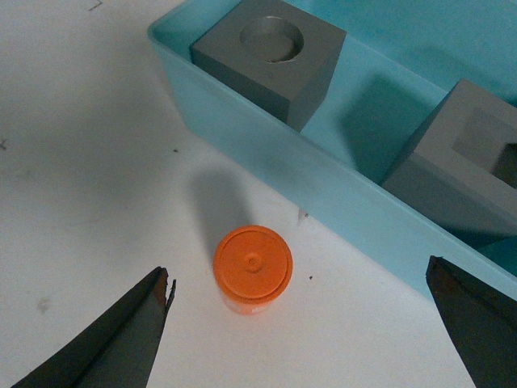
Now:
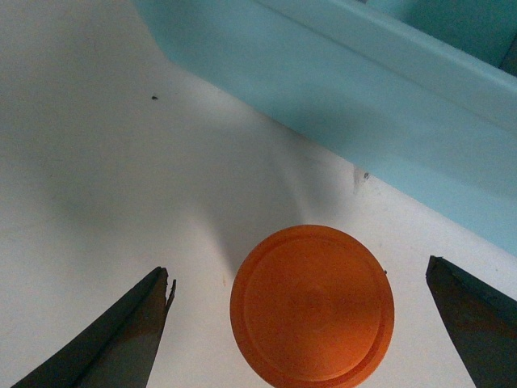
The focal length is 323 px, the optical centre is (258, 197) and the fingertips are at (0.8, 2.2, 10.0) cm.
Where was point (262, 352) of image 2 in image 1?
[228, 286]
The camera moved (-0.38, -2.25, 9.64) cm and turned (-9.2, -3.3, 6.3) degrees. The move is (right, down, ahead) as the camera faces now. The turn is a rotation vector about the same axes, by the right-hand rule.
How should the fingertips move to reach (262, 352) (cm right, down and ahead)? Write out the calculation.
Match in image 1: (228, 286)
Lens distortion: small
Corrected for the turn = (228, 286) rotated by (9.2, 3.3, -6.3) degrees = (254, 234)
Shift in y = 234 - 352 = -118 px
Pixels from centre = 234 - 197 = 37 px
Depth = (focal length * move down - pixels from centre * move ahead) / shift = (323 * (-2.25) - 37 * 9.64) / (-118) = (-726.75 - 356.68) / (-118) = -1083.43 / (-118) = 9.2 cm
Right of the camera = (x - centre x) * depth / focal length = (262 - 258) * 9.2 / 323 = 0.1 cm
Down from the camera = (y - centre y) * depth / focal length = (352 - 197) * 9.2 / 323 = 4.4 cm
Offset = (right, down, depth) - fingertips = (0.1, 4.4, 9.2) - (0.8, 2.2, 10.0) = (-0.7, 2.2, -0.8) cm
Would closing now pinch that exact spot? maybe
